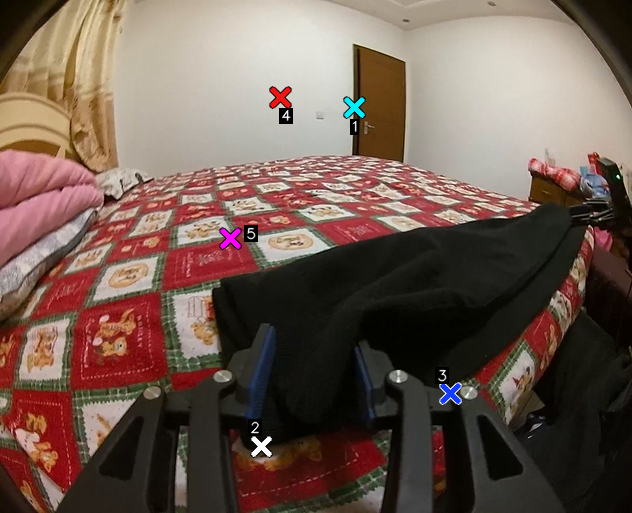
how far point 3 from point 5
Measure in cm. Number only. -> 27.9
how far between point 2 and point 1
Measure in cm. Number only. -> 308.2
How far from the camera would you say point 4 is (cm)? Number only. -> 197.7
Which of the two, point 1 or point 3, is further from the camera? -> point 1
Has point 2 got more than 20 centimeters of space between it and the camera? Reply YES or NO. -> NO
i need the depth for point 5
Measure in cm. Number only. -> 28.9
